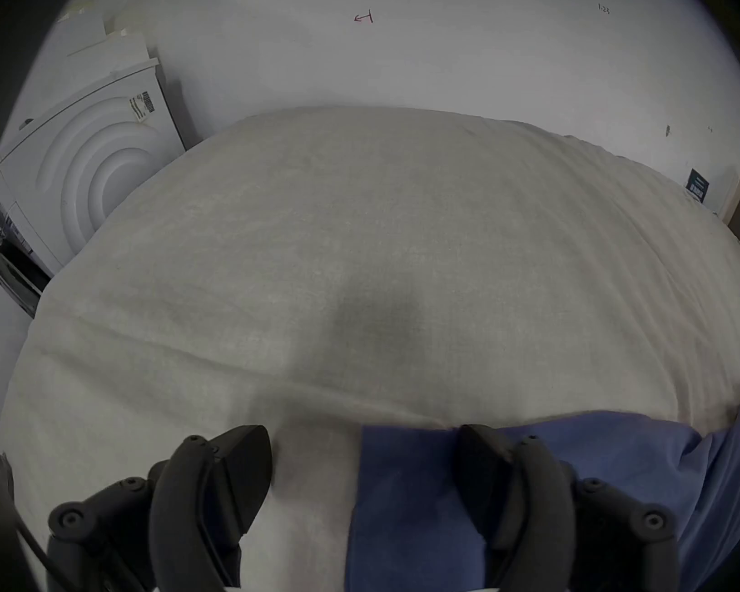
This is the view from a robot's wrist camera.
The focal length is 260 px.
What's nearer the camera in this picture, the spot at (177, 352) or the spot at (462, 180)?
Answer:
the spot at (177, 352)
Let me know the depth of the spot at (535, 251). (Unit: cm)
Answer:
approximately 18.5 centimetres
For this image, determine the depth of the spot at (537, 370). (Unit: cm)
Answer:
approximately 12.5 centimetres
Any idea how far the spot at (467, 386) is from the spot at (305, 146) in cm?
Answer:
approximately 38.6 centimetres
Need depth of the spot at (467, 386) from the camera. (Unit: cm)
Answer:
approximately 12.4 centimetres
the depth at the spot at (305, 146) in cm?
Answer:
approximately 34.8 centimetres
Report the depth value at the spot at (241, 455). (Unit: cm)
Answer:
approximately 7.6 centimetres
